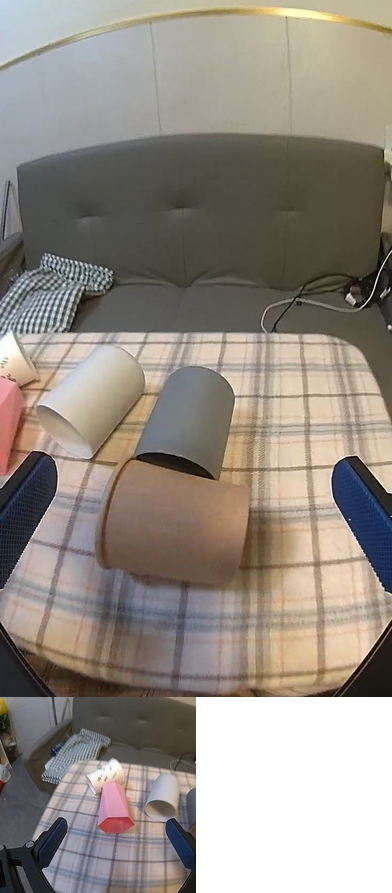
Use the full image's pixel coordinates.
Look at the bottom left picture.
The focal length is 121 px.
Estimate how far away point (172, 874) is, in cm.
16.5
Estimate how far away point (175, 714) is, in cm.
69.1
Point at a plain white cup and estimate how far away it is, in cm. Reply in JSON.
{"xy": [163, 796], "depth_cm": 22.1}
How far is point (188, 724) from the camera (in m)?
0.705
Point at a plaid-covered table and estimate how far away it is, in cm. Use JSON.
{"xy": [112, 856], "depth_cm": 19.7}
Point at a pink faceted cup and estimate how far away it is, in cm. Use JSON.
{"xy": [113, 807], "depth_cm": 20.9}
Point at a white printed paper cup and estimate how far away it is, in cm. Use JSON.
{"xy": [106, 775], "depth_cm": 27.5}
